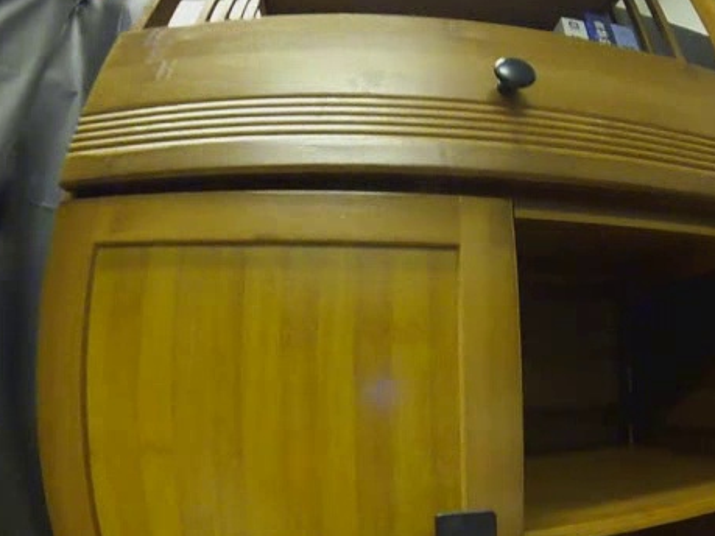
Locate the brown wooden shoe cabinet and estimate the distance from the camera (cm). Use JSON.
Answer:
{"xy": [422, 108], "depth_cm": 26.9}

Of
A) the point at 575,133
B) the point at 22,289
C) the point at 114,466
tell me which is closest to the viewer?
the point at 114,466

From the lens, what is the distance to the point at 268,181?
0.858ft

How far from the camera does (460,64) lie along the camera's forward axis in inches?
11.11

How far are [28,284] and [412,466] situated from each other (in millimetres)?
640

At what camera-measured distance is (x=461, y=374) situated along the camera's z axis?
23.0 centimetres

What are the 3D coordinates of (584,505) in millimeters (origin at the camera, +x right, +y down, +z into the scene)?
(147, 178, 270)

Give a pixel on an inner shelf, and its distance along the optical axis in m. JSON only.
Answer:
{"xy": [655, 488], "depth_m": 0.287}

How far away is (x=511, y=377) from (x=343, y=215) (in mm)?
125

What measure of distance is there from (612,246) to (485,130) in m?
0.147

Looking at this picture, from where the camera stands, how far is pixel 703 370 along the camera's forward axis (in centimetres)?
40.3

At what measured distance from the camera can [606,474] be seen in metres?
0.360

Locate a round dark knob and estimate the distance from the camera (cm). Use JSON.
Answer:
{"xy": [513, 75], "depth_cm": 26.0}

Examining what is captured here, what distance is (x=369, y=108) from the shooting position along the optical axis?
26.9cm

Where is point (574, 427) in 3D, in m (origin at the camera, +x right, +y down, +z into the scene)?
(0.270, 0.227, 0.553)

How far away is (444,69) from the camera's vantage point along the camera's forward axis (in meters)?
0.280

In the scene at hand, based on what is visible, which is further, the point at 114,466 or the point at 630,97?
the point at 630,97

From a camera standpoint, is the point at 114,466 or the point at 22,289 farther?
the point at 22,289

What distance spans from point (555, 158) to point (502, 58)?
0.077 metres

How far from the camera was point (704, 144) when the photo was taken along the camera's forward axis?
0.875 feet
